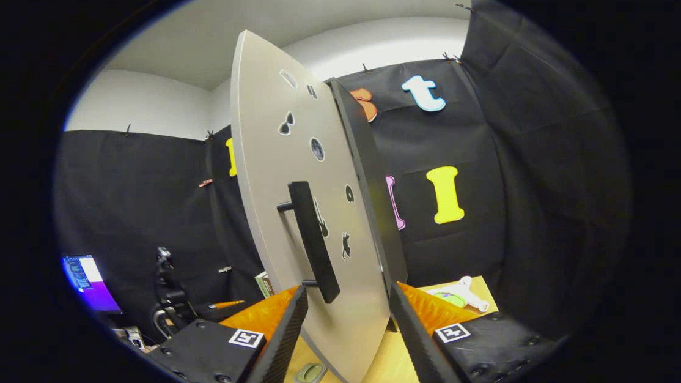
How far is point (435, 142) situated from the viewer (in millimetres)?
216

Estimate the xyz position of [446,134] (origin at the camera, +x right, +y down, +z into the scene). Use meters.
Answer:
(0.132, -0.082, 0.210)

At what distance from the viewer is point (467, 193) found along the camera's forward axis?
0.673 ft

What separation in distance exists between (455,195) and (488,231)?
75mm

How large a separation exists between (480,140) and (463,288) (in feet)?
0.651

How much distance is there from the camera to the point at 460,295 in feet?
0.413

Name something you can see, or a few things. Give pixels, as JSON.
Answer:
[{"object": "open cabinet door", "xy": [298, 217]}]

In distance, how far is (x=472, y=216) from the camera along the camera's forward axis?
0.204 meters

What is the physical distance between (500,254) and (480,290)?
0.303 ft

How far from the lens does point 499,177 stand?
0.619 ft

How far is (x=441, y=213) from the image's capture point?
21.7cm

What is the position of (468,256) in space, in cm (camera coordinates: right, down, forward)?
(16.9, 9.6, 20.4)

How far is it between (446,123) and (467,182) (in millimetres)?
88

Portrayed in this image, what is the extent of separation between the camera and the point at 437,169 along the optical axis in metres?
0.217

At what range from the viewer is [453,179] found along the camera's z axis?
0.691 ft
